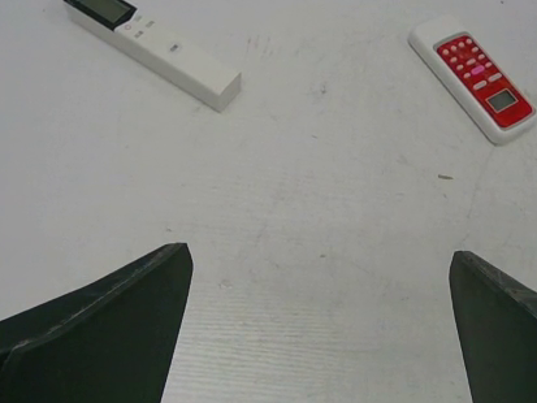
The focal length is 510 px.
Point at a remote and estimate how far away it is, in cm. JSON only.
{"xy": [444, 44], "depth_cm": 45.6}
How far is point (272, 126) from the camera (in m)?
0.407
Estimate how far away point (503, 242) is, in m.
0.401
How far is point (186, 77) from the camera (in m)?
0.389
